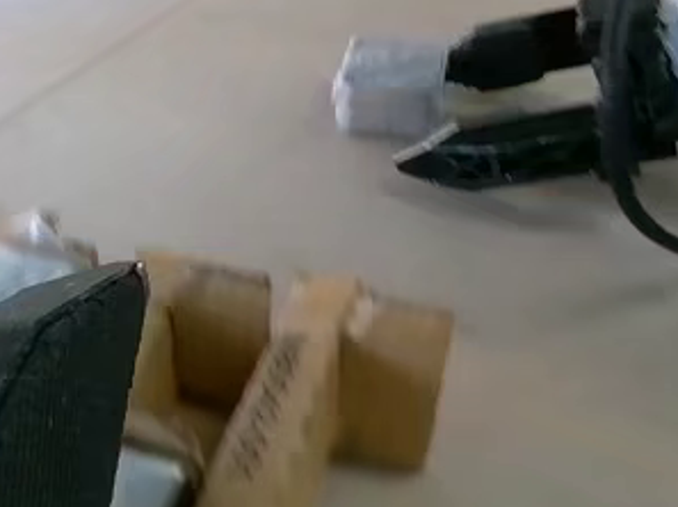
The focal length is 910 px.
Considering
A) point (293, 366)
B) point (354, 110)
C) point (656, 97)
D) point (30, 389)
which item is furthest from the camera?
point (354, 110)

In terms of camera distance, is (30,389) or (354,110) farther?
(354,110)

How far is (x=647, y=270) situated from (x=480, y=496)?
10.9 cm

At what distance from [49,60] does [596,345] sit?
26.9 cm

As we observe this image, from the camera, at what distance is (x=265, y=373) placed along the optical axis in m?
0.208

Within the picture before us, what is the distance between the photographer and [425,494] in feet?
0.739

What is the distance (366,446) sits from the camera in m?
0.230

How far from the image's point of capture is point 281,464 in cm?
18.5

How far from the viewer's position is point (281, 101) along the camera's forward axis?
14.81 inches

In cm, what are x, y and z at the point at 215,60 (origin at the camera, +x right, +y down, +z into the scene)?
(-5.5, -8.6, 40.2)

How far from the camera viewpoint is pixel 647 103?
0.293 m

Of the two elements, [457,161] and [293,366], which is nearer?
[293,366]

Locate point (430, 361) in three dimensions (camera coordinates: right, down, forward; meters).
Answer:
(0.021, 0.025, 0.209)

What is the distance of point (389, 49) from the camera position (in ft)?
1.184

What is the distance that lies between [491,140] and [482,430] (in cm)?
11.5

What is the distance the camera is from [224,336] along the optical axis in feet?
0.731

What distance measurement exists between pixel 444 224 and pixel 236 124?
102 mm

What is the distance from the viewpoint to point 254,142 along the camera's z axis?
0.351 meters

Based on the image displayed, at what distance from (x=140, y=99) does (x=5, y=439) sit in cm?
32.2

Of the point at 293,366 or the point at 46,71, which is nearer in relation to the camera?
the point at 293,366

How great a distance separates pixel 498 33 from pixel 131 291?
28.0cm

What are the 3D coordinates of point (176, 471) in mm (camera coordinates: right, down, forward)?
(-32, 44, 183)

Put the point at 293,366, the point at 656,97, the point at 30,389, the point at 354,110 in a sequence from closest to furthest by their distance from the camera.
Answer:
the point at 30,389
the point at 293,366
the point at 656,97
the point at 354,110
